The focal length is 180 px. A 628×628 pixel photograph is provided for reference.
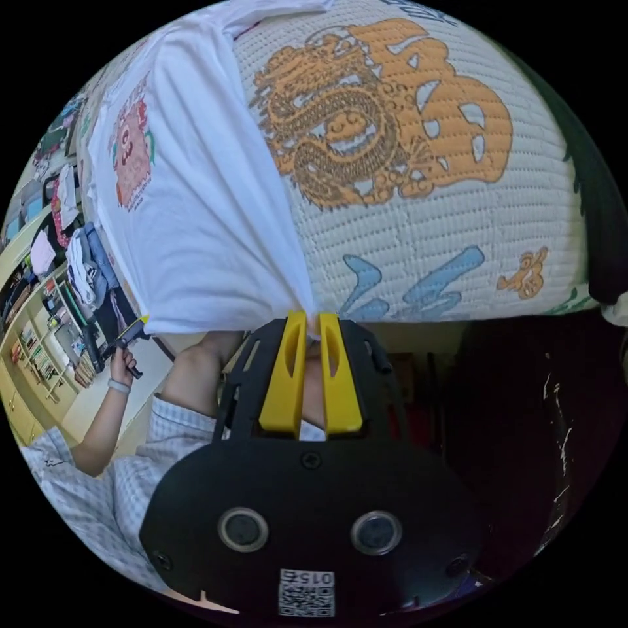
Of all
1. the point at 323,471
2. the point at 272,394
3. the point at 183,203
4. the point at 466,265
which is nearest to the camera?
the point at 323,471

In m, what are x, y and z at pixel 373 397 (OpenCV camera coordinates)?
(0.023, 0.031, 0.067)

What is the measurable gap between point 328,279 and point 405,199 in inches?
3.41

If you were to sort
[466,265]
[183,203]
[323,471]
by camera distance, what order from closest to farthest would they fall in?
1. [323,471]
2. [466,265]
3. [183,203]

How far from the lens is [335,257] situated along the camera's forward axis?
0.139 meters

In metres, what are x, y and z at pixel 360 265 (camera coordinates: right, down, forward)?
(0.035, -0.041, 0.136)

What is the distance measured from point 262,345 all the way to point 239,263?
0.382 ft

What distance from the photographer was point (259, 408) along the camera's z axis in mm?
64

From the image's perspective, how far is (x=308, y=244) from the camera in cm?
14.0

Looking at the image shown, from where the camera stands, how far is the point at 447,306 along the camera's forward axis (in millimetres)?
139

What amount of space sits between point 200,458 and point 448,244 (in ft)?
0.564

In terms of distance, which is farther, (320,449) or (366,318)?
(366,318)

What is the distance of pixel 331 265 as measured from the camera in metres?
0.145

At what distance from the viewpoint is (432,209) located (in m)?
0.093

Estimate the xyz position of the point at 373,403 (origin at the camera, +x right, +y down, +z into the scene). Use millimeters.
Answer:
(22, 33, 65)

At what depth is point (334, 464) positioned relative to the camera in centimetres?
4.3

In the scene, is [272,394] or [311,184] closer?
[272,394]

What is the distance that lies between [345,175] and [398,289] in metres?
0.093

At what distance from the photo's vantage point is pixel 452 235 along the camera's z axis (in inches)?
3.84

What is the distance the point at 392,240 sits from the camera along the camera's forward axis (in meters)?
0.116

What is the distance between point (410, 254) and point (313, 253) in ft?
0.246

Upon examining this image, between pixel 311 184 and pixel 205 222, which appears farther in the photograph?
pixel 205 222

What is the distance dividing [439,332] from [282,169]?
816 millimetres
